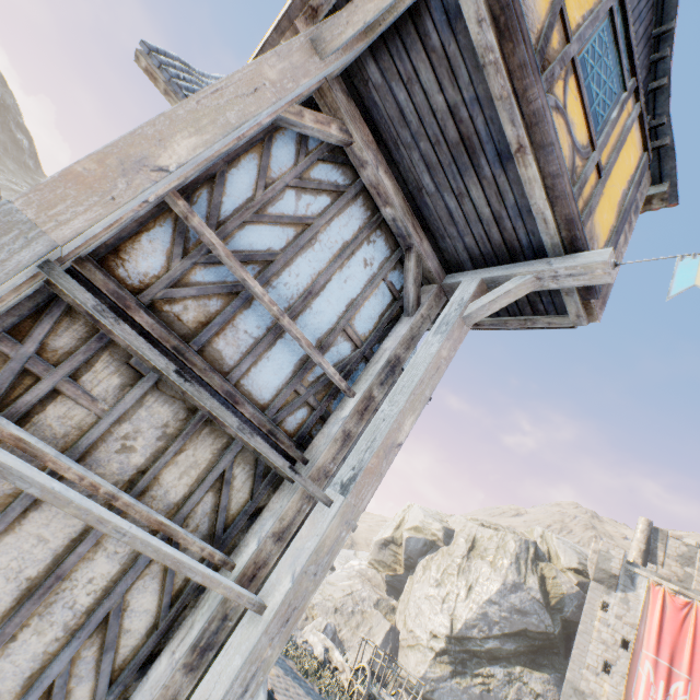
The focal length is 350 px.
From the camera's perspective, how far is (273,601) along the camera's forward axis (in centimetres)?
256

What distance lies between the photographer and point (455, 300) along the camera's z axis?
4.02 metres

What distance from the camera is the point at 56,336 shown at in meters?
2.45

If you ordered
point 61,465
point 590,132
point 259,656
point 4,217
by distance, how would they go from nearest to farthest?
point 4,217 < point 61,465 < point 259,656 < point 590,132

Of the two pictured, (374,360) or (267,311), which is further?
(374,360)

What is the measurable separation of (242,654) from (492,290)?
3.86 m

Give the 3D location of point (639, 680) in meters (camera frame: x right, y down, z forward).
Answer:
(17.90, 20.47, 21.66)

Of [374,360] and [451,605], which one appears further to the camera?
[451,605]

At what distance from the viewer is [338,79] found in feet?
11.2

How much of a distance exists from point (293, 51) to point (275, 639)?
4.15 m

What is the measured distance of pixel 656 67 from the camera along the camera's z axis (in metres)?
5.31

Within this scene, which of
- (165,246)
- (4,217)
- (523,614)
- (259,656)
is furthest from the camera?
(523,614)

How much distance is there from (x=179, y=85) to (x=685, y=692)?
36.2 meters

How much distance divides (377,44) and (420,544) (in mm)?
39712

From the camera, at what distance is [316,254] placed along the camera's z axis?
3.78 metres

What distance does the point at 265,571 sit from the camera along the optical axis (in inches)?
122

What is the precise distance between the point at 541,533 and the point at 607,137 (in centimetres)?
3836

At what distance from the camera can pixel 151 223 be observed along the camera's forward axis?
9.17 feet

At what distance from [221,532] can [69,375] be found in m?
1.82

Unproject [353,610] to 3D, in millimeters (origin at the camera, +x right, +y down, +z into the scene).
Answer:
(346, 23547, 31594)

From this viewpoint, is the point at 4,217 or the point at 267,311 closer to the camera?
the point at 4,217

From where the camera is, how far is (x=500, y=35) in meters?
2.59

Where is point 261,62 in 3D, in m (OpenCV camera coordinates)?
(-0.58, -1.89, 2.31)
